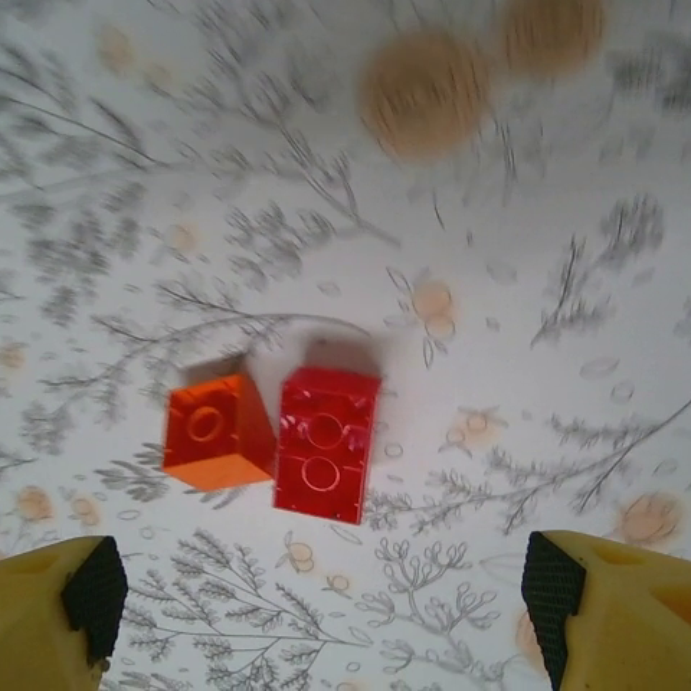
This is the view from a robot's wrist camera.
To put the red brick at [326, 442] on the opposite side of the orange brick at [216, 429] in the camera's view, should it be moved right or left?
left
In the camera image, which way does the gripper travel when it goes straight from the orange brick at [216, 429] over to the red brick at [326, 442]: right or left?
right
